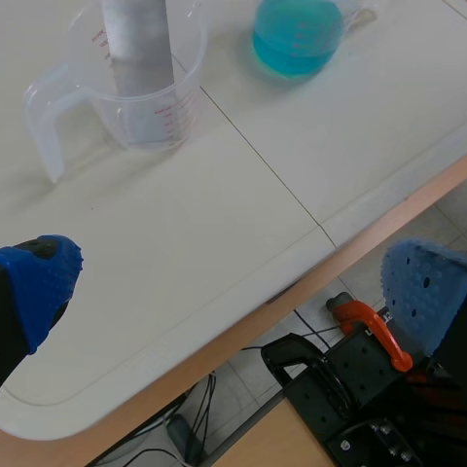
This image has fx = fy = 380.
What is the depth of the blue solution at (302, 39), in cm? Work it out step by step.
Real span ≈ 7.4 cm
Edge pixels: (253, 39), (341, 39)
Span in the image = 341 - 253 = 88 px
Depth = focal length × real span / span in the image = 380 × 7.4 / 88 = 32.0 cm
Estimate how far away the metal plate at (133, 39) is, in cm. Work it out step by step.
Real span ≈ 4.3 cm
Edge pixels: (109, 49), (170, 42)
Span in the image = √((170 - 109)² + (49 - 42)²) = 61 px
Depth = focal length × real span / span in the image = 380 × 4.3 / 61 = 26.8 cm
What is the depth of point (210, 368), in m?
0.482
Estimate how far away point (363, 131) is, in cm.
31.7
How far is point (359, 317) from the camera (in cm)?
47.7
